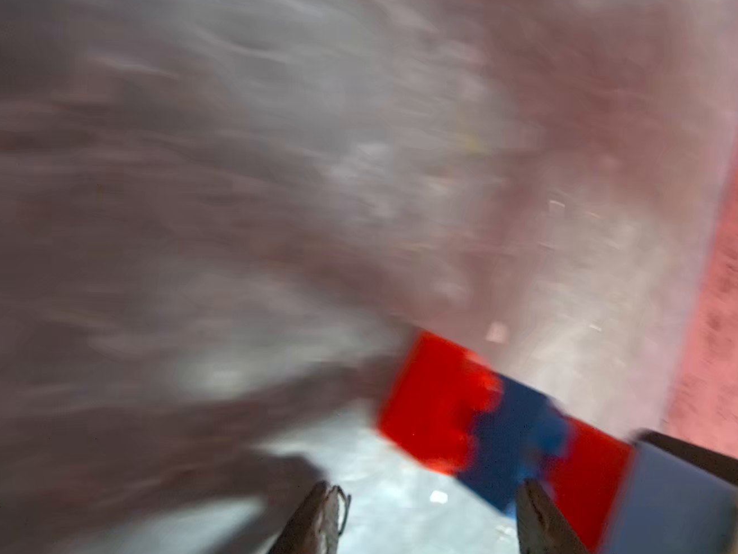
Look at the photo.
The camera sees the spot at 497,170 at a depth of 124 millimetres.
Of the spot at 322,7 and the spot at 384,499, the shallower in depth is the spot at 322,7.
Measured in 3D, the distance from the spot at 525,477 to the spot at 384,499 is 49 millimetres.
